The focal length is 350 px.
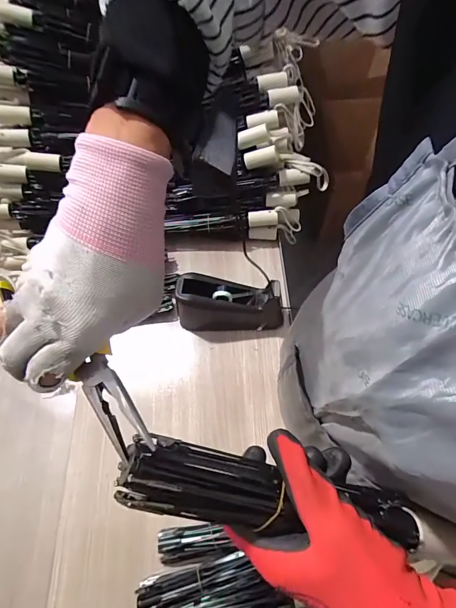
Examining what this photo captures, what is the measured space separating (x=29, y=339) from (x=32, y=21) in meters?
0.838

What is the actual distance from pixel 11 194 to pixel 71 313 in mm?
669

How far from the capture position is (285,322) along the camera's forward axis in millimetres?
693

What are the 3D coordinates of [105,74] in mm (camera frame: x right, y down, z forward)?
(-68, -127, 196)

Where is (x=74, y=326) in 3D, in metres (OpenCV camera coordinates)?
(-0.086, 0.012, 0.196)

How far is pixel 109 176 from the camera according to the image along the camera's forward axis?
7.79 inches

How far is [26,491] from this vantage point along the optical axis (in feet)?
1.929

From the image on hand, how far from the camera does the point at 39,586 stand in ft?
1.721

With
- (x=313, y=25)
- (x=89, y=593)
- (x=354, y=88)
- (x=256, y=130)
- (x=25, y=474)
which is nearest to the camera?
(x=313, y=25)

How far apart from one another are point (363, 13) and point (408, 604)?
331mm

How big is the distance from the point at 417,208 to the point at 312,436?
23.5 cm

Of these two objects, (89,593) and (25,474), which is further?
(25,474)

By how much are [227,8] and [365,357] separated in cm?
23.7

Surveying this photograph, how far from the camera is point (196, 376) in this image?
2.145ft

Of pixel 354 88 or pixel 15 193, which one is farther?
pixel 354 88

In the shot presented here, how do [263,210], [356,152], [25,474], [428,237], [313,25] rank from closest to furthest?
1. [428,237]
2. [313,25]
3. [25,474]
4. [263,210]
5. [356,152]

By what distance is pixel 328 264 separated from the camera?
127.6 cm

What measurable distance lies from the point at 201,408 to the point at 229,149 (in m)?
0.497

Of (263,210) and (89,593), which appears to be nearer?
(89,593)

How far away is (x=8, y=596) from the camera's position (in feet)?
1.699

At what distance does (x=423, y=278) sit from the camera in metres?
0.179

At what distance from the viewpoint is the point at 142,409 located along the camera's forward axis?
614 millimetres

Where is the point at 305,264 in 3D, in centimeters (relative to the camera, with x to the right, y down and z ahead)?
(27.8, -14.3, 126.2)
